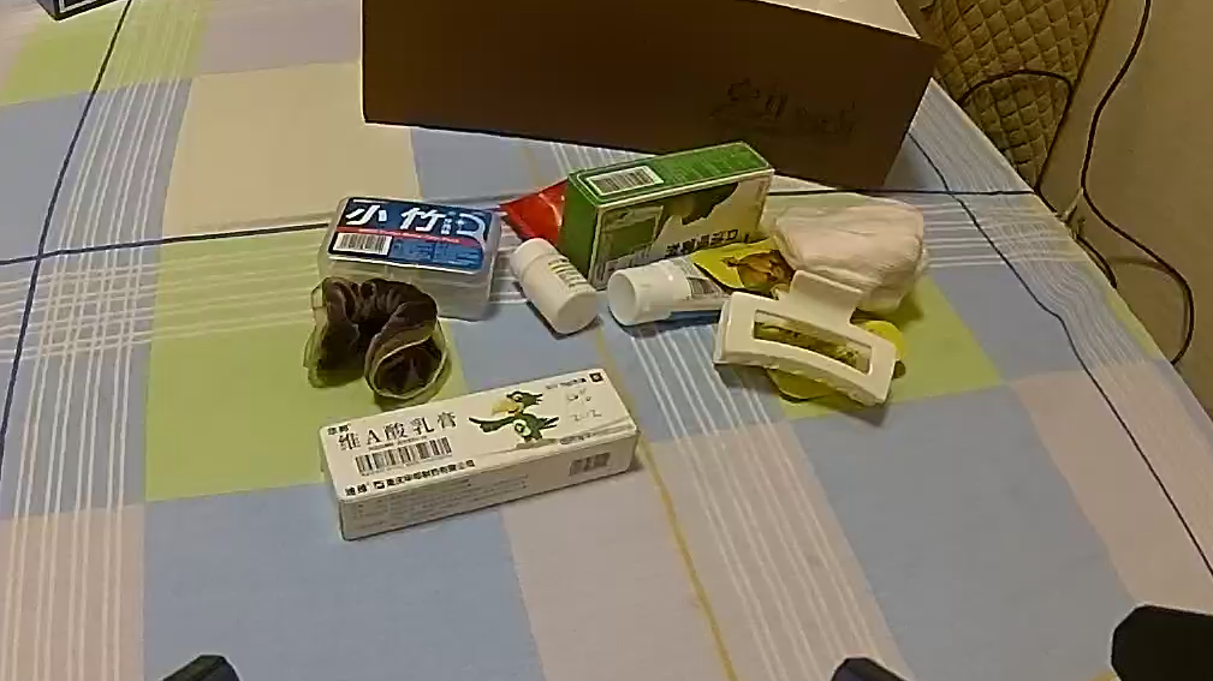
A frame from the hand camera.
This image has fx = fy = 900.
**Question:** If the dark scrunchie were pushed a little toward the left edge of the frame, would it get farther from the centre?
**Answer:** Yes.

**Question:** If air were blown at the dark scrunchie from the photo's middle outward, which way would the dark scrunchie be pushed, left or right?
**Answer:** Left.

